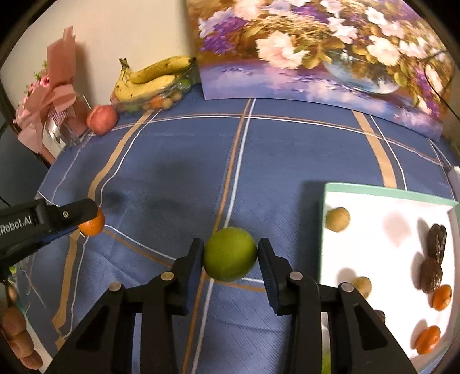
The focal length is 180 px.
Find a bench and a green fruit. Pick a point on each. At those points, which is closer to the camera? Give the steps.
Bench: pixel (287, 149), depth ≈ 20.9 cm
Green fruit: pixel (230, 253), depth ≈ 10.3 cm
Compare the depths: 10.3 < 20.9
Answer: green fruit
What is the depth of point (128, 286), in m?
0.15
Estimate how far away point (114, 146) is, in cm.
28.9
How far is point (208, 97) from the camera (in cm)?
30.6
